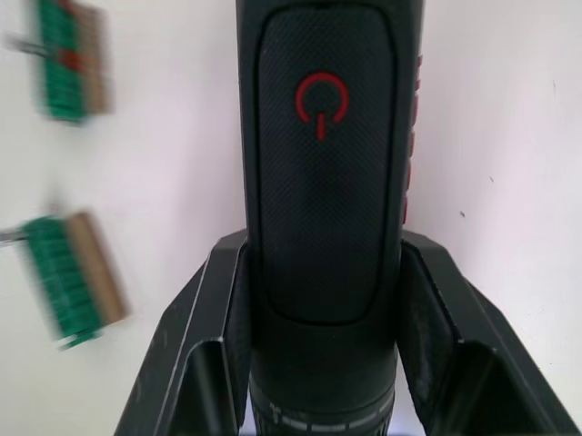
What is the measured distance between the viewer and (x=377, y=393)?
82 millimetres

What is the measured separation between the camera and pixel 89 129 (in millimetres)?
139

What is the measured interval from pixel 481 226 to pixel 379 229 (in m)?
0.053

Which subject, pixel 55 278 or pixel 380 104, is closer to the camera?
pixel 380 104

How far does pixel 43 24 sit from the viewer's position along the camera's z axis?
12.2 centimetres

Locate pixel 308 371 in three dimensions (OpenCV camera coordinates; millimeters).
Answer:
(4, 34, 78)

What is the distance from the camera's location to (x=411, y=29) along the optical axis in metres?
0.061

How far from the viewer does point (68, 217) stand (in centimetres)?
14.3

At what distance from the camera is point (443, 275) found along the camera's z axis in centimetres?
6.7

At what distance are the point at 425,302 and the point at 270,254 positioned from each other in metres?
0.031

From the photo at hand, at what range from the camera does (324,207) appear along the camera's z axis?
0.068m

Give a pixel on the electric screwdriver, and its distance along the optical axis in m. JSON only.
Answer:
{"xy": [320, 227], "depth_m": 0.069}

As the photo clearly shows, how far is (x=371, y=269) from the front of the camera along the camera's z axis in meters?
0.071

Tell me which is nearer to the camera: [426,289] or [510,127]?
[426,289]

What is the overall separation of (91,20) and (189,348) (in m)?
0.131

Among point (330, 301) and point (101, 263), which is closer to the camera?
point (330, 301)

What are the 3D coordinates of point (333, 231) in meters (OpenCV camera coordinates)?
(0.009, 0.003, 0.069)

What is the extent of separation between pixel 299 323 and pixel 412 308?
0.076 ft
